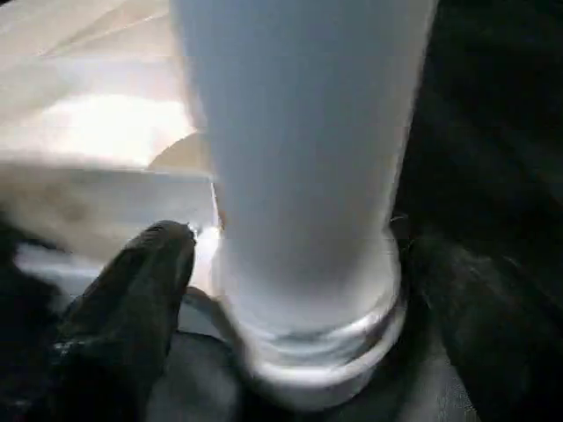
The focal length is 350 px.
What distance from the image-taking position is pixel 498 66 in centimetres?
28.6

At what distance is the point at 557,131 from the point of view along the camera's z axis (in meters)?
0.218

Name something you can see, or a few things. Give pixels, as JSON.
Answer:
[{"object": "white tapered tube leg", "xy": [304, 166]}]

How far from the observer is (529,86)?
260mm
